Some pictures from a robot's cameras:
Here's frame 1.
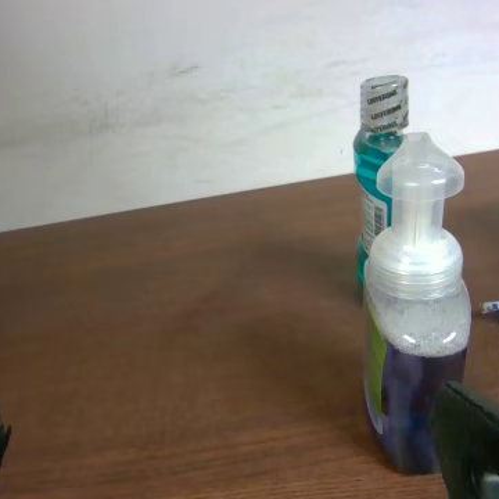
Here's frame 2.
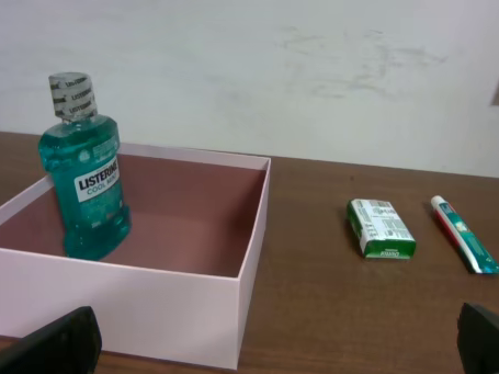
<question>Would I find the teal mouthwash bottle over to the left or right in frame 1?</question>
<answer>right</answer>
